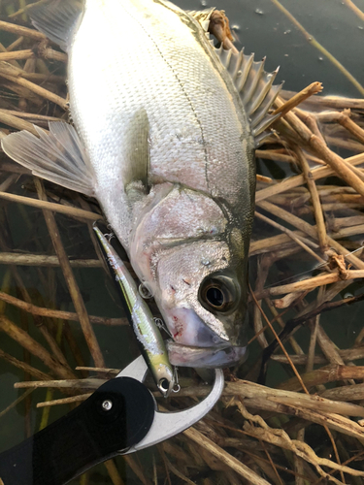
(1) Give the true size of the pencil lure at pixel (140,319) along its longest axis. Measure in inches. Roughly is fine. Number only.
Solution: 5
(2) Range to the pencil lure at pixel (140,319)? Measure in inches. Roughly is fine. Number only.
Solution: 11
